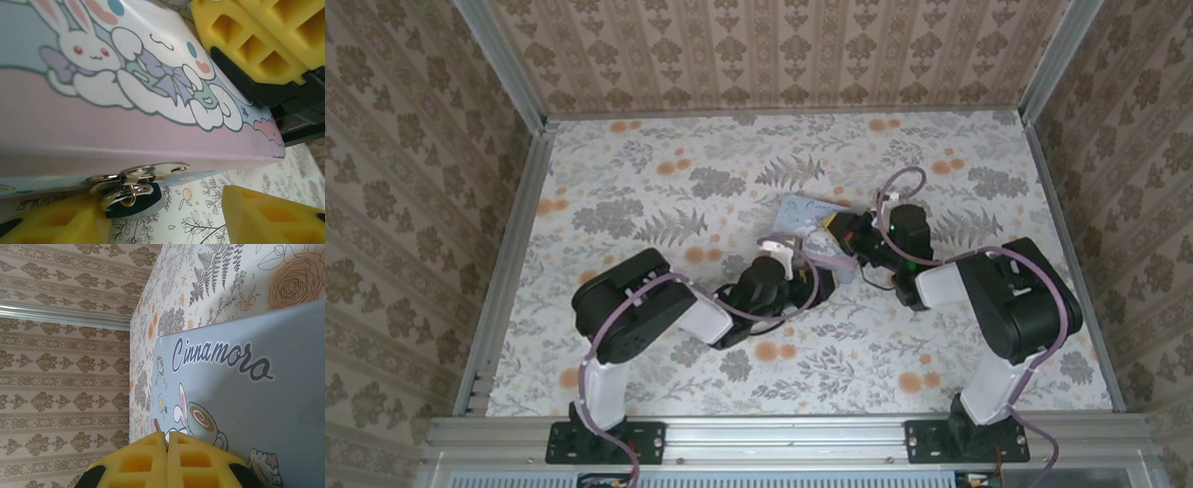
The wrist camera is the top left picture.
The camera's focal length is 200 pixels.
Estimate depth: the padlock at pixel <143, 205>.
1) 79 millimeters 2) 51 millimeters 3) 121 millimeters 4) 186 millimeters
1
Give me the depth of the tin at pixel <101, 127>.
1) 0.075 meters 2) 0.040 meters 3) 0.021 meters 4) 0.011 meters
2
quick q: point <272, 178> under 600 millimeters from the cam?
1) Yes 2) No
1
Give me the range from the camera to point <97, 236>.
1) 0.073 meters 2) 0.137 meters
1
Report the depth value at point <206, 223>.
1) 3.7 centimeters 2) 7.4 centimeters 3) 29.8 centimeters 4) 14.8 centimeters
4
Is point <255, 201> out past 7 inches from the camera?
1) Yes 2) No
2
